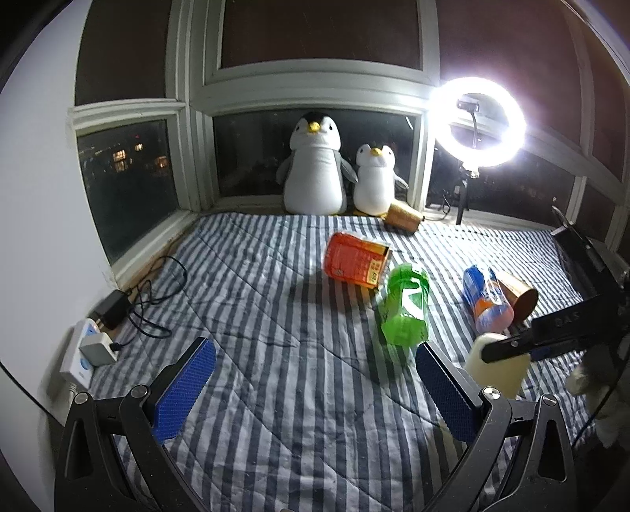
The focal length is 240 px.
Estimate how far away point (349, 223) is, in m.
0.61
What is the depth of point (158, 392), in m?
0.07
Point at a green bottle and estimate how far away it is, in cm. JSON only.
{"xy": [405, 326], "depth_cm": 28.2}
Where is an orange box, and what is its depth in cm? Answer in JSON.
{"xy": [355, 260], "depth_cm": 36.8}
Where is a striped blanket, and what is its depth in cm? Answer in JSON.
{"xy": [309, 414], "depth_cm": 22.5}
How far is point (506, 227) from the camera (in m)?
0.70
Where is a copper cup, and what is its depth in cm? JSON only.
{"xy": [521, 295], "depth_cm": 31.8}
